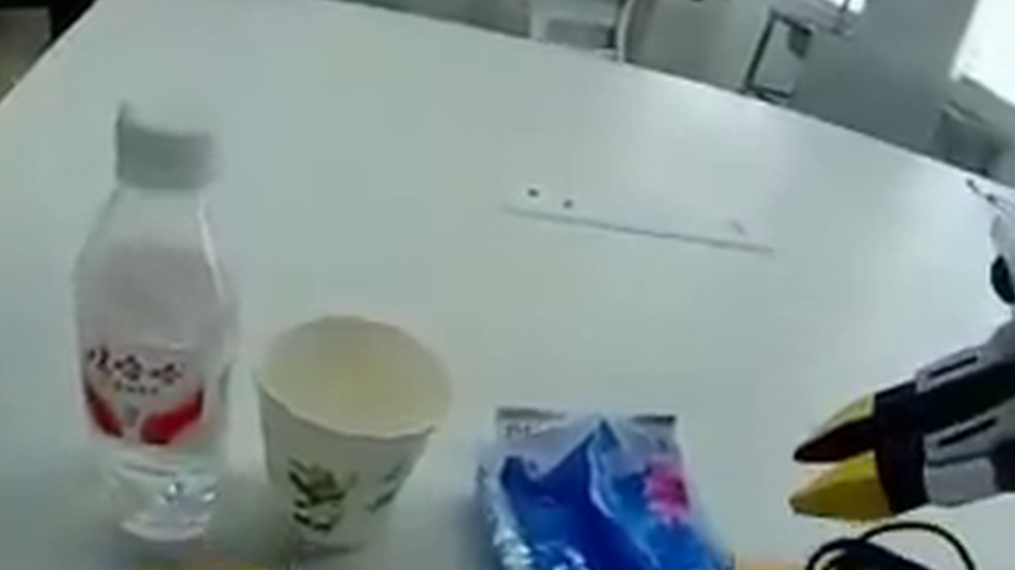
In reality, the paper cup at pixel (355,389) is 0.066 m wide.
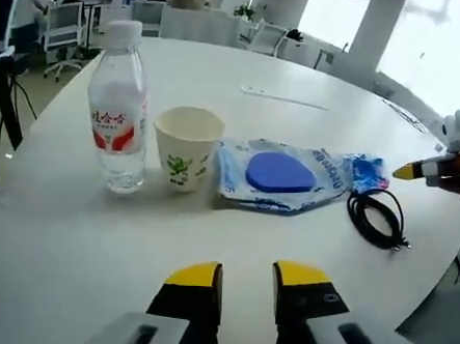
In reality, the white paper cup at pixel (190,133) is 0.059 m wide.
